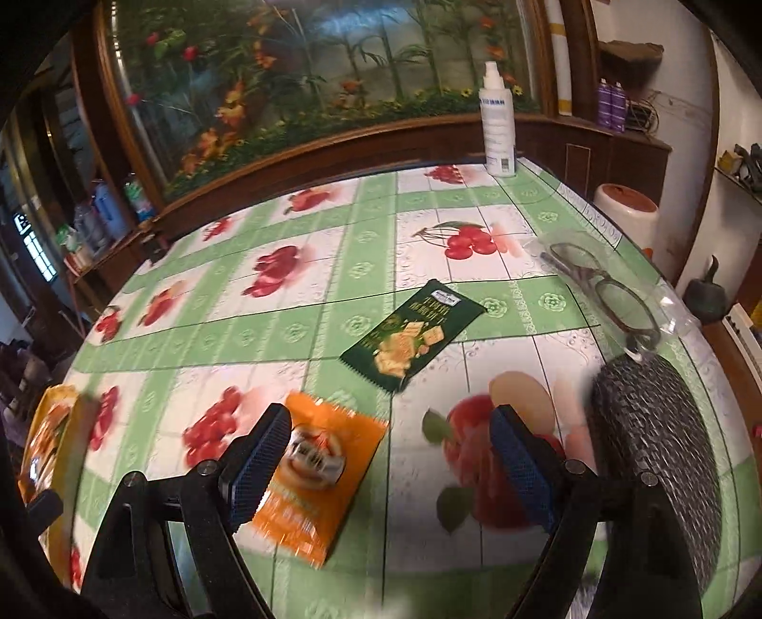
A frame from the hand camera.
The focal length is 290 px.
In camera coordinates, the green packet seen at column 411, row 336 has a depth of 7.2 in.
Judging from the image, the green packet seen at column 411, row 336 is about 3.3 in long.
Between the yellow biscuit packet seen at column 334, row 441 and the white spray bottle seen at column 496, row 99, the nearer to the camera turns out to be the yellow biscuit packet.
